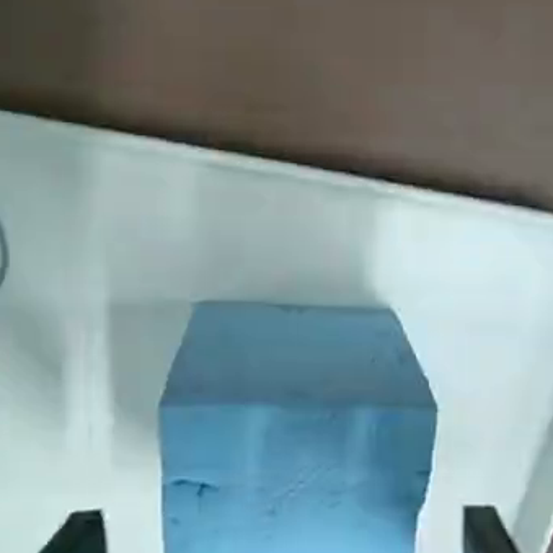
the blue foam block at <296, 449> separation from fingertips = 17 millimetres
